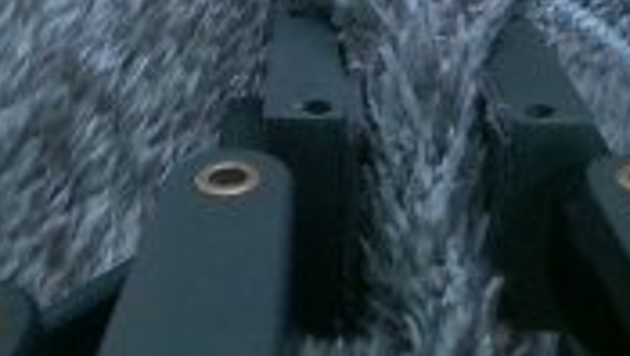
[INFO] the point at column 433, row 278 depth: 85 mm
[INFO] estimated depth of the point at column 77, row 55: 100 mm
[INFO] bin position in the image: No bin visible
